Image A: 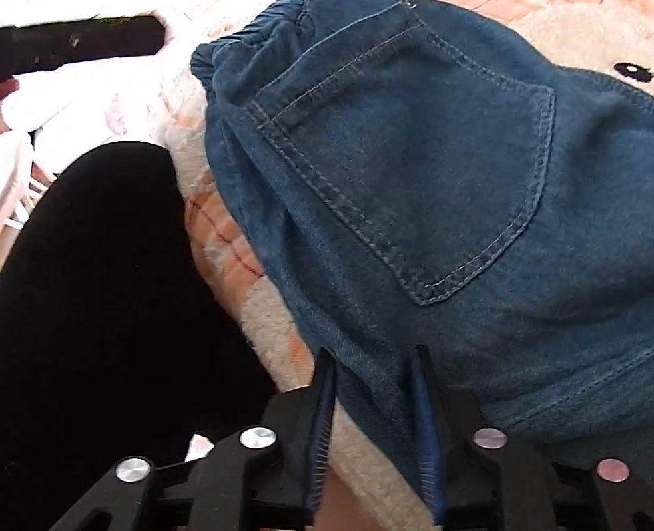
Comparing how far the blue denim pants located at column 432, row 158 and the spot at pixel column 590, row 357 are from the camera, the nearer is the spot at pixel column 590, row 357.
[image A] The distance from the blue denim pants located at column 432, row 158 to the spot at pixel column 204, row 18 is 325 millimetres.
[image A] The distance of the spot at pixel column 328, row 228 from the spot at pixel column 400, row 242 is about 23 millimetres.
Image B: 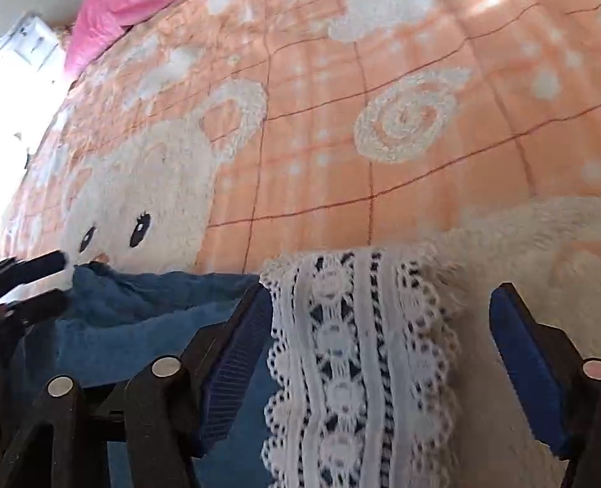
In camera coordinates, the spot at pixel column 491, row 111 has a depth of 161 millimetres.
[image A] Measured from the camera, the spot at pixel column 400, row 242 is 130 millimetres away.
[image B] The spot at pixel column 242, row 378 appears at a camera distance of 96 millimetres.
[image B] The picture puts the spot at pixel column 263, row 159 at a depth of 246 millimetres.
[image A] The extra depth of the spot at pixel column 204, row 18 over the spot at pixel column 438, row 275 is 213 millimetres.
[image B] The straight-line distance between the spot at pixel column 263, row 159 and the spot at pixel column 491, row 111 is 142 millimetres.
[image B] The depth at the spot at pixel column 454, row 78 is 183 millimetres.
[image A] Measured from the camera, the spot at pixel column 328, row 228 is 132 millimetres away.
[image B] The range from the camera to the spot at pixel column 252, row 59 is 319 millimetres.
